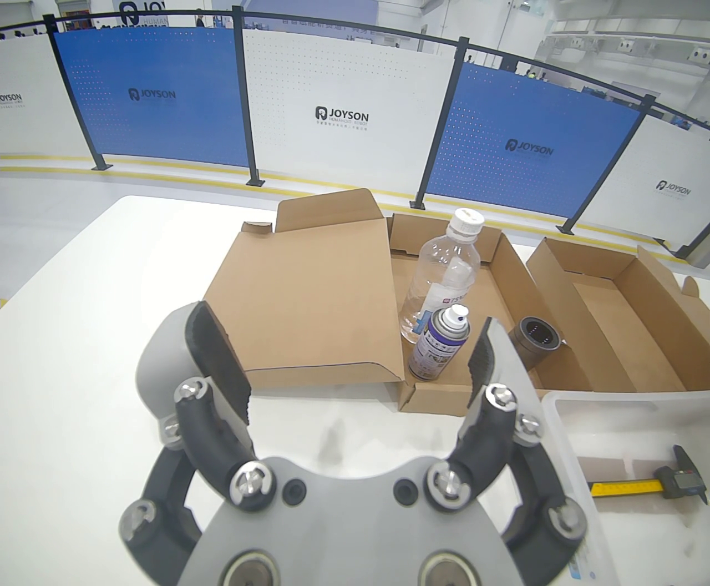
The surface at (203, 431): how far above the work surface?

22.5 cm

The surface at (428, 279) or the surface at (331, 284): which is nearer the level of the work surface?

the surface at (331, 284)

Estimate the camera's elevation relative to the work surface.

30.1 cm

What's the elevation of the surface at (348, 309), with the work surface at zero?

5.0 cm

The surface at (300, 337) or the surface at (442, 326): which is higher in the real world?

the surface at (442, 326)

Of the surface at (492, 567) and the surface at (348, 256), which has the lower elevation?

the surface at (348, 256)

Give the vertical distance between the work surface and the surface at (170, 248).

0.0 cm

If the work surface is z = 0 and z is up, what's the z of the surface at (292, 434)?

0.0 cm

